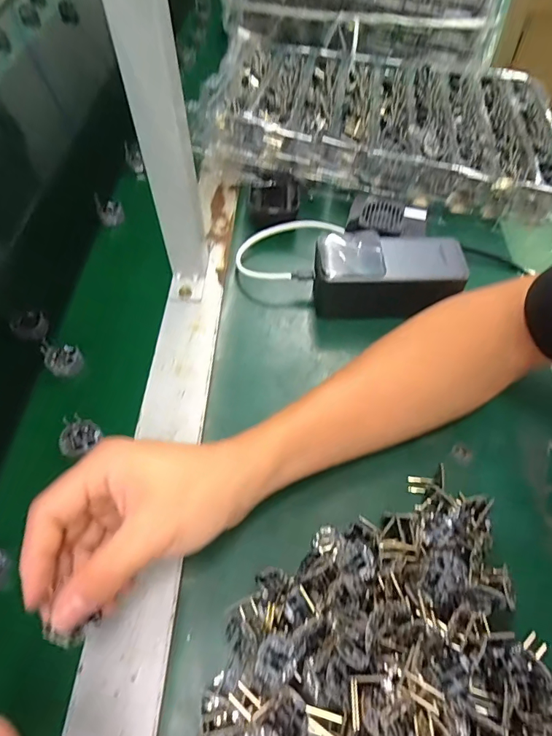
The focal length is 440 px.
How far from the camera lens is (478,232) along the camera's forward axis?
1.512 feet

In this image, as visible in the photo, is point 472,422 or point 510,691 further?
point 472,422

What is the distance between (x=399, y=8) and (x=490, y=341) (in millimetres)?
600

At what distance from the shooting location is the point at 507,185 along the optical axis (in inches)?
18.04

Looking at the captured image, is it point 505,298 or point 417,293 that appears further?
point 417,293

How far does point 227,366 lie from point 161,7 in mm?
232

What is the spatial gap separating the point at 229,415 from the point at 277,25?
663 millimetres

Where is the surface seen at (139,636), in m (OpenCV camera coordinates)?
(-0.080, 0.159, 0.263)

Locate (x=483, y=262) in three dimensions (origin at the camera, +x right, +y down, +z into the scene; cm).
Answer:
(21.3, -10.6, 44.2)

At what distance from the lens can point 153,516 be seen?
0.23 m

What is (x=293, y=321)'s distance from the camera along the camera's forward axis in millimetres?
414

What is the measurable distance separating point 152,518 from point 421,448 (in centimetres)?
20.1

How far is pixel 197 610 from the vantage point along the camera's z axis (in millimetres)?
275

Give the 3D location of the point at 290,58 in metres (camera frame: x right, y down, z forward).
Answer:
(0.021, -0.393, 0.585)

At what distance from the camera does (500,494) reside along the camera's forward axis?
311mm

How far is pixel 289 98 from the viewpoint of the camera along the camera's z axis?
50.2cm

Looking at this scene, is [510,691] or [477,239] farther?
[477,239]

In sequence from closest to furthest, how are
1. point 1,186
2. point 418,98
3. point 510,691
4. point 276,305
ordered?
1. point 510,691
2. point 276,305
3. point 418,98
4. point 1,186

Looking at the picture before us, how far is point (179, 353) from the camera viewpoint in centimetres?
38.2

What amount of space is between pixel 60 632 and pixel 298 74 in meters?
0.61

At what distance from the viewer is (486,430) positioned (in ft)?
1.10

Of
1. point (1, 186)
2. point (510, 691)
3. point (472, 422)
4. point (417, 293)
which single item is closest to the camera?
point (510, 691)

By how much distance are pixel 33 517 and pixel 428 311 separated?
27.4 cm
